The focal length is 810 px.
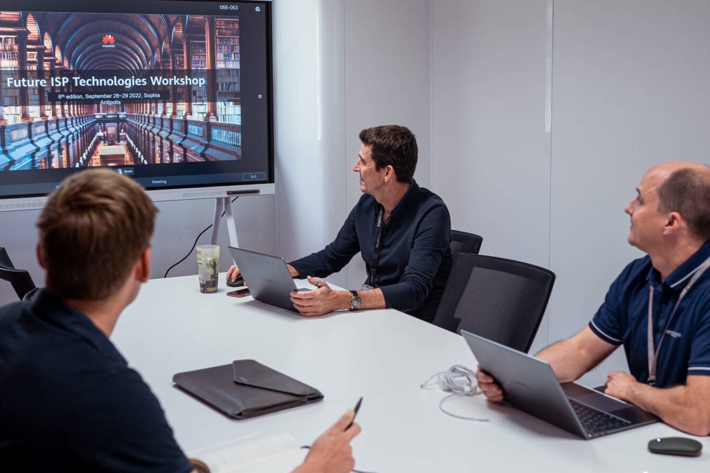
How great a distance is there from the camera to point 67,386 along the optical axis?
1216 millimetres

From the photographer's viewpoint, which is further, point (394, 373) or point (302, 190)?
point (302, 190)

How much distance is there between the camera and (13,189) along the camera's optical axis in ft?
13.3

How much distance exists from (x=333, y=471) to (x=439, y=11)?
369 centimetres

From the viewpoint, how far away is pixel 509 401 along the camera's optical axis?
1.88 m

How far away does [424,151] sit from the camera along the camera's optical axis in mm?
4820

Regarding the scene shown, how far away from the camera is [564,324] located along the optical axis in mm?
3967

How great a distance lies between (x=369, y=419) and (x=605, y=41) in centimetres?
247

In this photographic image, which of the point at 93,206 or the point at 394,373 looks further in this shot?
the point at 394,373

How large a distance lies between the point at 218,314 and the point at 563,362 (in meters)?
1.22

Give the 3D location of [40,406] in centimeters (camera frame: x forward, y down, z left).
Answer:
(121, 25, 46)

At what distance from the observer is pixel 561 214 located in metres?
3.91

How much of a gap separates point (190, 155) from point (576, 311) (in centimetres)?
219

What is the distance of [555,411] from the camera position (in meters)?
1.70

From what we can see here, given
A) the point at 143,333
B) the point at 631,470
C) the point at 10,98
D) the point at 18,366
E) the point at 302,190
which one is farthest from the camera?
the point at 302,190

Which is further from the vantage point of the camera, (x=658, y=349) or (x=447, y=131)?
(x=447, y=131)

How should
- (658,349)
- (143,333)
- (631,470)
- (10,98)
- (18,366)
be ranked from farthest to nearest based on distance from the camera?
(10,98)
(143,333)
(658,349)
(631,470)
(18,366)

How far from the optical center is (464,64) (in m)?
4.52

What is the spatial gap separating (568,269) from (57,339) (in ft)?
9.94

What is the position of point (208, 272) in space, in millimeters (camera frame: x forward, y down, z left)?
(3146, 139, 564)

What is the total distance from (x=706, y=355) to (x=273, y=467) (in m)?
0.98

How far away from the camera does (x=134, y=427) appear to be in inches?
48.3

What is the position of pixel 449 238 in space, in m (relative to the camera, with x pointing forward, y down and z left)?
(3.18, 0.01, -0.37)
